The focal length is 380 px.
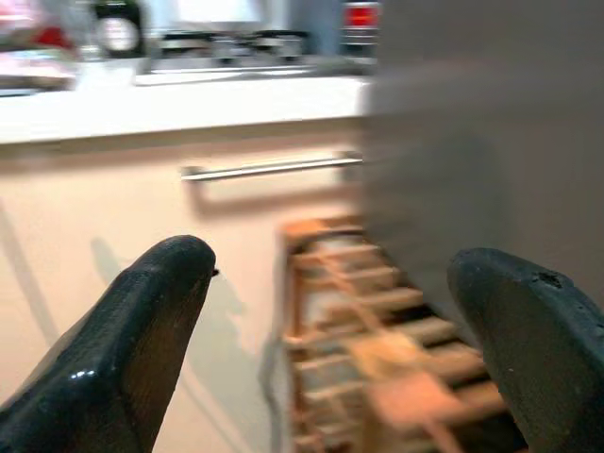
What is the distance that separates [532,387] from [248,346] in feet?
1.789

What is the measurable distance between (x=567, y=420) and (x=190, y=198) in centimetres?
42.1

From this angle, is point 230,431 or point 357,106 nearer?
point 357,106

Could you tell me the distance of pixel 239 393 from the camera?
627 mm

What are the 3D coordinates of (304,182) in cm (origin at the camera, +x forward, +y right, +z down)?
(46.3, 0.4, -5.0)

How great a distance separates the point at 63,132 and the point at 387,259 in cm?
36.8

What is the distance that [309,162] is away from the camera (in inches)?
17.58

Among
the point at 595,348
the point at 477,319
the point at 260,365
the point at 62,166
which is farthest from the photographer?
the point at 260,365

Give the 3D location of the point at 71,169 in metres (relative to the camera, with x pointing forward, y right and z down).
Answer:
(0.399, -0.243, -0.057)

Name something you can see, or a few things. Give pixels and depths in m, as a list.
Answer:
- metal drawer handle (269, 168): 0.443 m

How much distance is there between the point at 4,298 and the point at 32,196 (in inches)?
5.67

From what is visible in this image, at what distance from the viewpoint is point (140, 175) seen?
0.417 meters

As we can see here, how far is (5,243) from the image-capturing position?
1.379ft

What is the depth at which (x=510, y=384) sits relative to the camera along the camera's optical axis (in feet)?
0.264

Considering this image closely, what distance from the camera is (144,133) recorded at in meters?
0.399

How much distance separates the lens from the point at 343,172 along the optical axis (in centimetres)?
47.0

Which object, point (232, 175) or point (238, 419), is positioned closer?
point (232, 175)

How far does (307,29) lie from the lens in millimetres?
805
